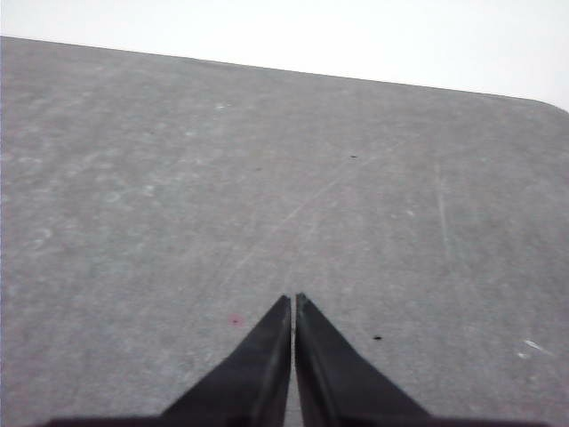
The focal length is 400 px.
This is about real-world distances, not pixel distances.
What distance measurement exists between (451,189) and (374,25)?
1.174 feet

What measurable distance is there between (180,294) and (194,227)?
0.232 ft

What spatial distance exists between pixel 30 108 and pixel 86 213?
0.23 m

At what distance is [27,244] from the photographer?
28.7cm

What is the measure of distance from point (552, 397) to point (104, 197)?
349 mm

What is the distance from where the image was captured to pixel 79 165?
14.90 inches

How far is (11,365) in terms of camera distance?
0.699 ft

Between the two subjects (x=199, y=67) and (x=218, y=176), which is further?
(x=199, y=67)

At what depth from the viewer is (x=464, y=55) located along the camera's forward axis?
26.22 inches

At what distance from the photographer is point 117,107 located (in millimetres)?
491

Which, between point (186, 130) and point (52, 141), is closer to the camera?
point (52, 141)

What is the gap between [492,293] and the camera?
0.981ft

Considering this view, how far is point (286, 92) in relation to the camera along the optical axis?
1.972ft

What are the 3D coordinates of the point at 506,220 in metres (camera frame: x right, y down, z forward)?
(0.202, 0.007, 0.381)

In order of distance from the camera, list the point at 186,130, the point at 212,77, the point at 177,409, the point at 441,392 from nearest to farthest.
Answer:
the point at 177,409 → the point at 441,392 → the point at 186,130 → the point at 212,77

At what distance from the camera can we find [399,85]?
2.251 ft

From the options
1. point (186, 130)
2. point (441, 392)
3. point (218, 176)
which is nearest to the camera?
point (441, 392)

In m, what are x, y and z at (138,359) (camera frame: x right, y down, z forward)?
(-0.085, 0.082, 0.224)

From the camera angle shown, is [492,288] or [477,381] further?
[492,288]

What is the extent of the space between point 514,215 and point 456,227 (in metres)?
0.07

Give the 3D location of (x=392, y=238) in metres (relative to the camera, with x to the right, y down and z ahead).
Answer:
(0.085, 0.022, 0.339)

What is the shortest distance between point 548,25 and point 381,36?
259 mm

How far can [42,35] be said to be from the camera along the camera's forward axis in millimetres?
671
